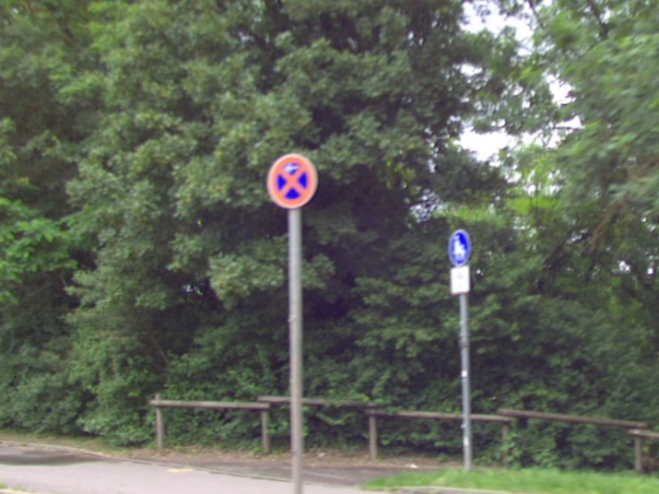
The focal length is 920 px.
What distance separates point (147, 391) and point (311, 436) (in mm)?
2779

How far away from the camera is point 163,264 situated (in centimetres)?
1425

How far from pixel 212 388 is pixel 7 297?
509 cm

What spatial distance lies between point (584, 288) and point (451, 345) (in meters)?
14.3

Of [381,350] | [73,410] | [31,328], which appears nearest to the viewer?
[381,350]

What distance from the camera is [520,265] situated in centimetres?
1376

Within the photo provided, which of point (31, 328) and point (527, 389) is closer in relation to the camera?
point (527, 389)

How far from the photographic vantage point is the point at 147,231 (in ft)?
44.4

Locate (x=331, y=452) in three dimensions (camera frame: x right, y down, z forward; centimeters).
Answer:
(3, 309, 1407)

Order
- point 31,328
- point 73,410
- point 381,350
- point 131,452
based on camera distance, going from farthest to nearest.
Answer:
point 31,328
point 73,410
point 131,452
point 381,350

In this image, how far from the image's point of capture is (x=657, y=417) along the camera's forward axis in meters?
13.4

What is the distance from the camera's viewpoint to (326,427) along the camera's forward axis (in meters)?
14.9

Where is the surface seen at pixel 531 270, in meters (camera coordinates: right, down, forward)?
(3.01, 0.33, 13.54)

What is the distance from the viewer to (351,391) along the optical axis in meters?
14.0

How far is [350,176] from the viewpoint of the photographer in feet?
43.2

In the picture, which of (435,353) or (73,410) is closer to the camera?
(435,353)

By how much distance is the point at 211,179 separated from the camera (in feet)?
42.7

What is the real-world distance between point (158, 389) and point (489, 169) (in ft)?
20.7

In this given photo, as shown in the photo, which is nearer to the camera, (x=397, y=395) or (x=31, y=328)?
(x=397, y=395)

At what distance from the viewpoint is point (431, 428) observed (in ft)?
45.7

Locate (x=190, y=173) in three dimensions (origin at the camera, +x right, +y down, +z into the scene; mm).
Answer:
(-1887, -956, 13126)

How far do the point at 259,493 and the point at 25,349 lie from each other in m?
10.5

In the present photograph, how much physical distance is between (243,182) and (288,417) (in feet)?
11.8
